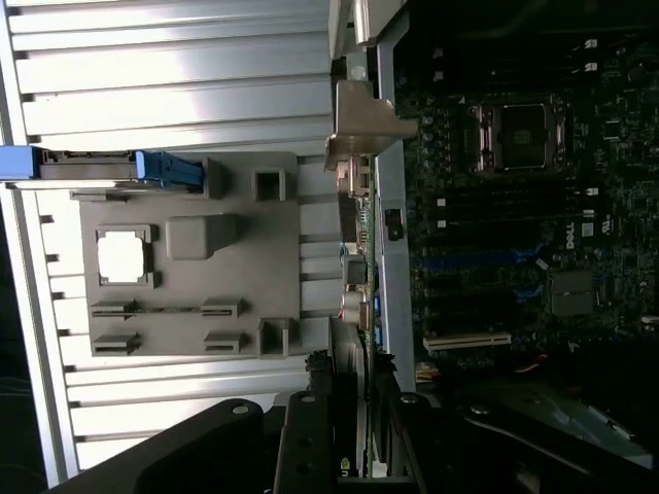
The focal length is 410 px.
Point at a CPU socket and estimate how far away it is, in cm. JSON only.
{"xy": [522, 129], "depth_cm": 38.7}
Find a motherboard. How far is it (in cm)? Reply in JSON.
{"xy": [531, 159], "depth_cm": 39.0}
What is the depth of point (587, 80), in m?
0.386
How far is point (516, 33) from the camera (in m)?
0.372
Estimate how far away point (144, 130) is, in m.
0.401
